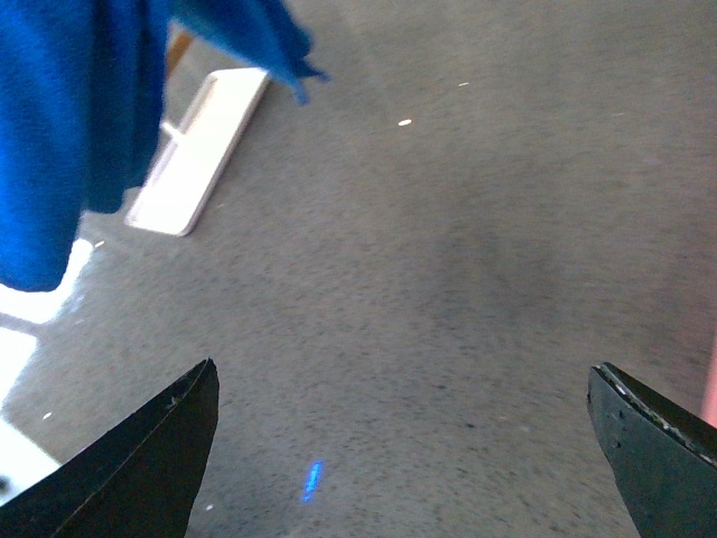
whats closer to the camera the spot at (219,263) or the spot at (148,209)
spot at (219,263)
Measure how far the spot at (171,146) and the spot at (148,209) are from each other. [centimeters] Number only.
10.0
Give the range difference of the spot at (283,112) relative to the spot at (400,416). [centimeters] Number only.
22.0
In terms of depth, which comes first from the camera: the spot at (624,36) or the spot at (171,146)?
spot at (624,36)
